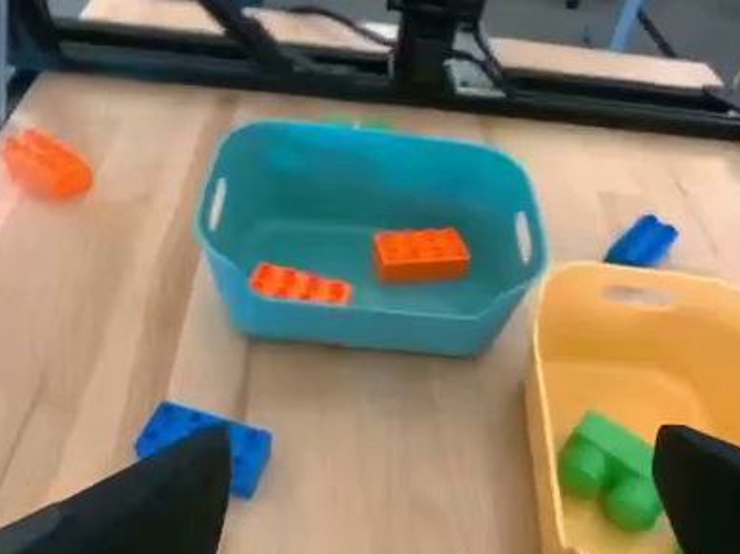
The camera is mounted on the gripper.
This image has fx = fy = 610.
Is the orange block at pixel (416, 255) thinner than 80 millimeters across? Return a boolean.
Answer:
true
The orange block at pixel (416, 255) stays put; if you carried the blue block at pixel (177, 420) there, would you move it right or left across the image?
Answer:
right
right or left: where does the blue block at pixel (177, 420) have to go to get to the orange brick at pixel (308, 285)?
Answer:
right
